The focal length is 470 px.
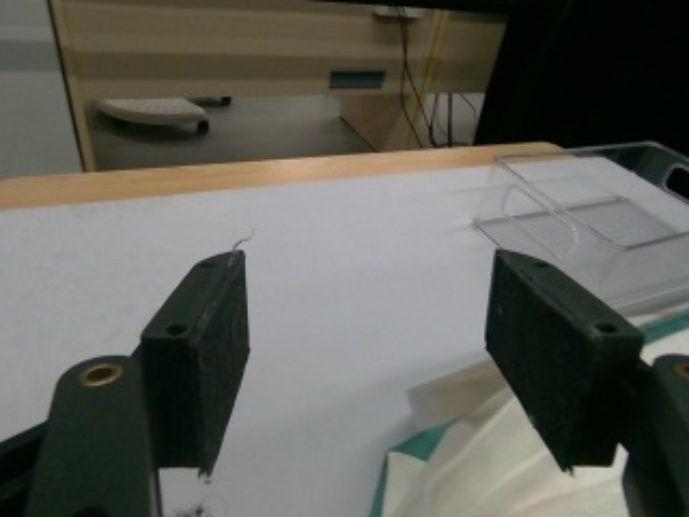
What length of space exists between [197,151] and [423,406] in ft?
5.444

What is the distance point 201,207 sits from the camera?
0.449 meters

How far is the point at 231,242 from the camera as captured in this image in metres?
0.415

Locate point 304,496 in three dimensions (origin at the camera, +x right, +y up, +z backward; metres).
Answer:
(-0.022, -0.129, -0.251)

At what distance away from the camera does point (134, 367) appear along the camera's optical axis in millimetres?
65

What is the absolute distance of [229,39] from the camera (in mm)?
1328

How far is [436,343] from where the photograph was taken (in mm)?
357

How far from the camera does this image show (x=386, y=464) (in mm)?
268

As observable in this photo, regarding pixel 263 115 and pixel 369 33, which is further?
pixel 263 115

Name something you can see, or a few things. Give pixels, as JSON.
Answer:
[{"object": "bag", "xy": [511, 462]}]

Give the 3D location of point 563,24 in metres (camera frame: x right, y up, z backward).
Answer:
(0.603, 0.647, -1.315)

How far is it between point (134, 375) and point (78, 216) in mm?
411

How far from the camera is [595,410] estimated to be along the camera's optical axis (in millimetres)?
74

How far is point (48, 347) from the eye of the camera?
0.298m

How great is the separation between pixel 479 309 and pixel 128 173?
1.297 feet

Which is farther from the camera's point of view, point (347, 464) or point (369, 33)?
point (369, 33)

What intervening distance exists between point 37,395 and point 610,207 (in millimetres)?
610

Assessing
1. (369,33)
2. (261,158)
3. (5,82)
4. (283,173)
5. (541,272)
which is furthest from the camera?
(261,158)
